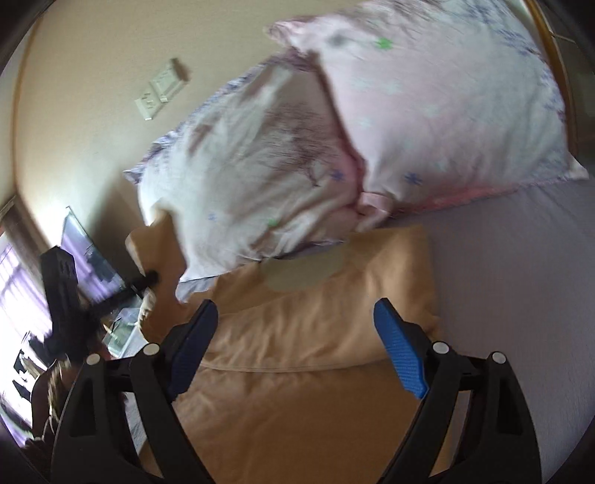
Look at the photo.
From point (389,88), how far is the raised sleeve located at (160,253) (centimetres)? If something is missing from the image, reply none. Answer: 40.0
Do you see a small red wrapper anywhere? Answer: No.
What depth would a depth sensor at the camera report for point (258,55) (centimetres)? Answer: 36.5
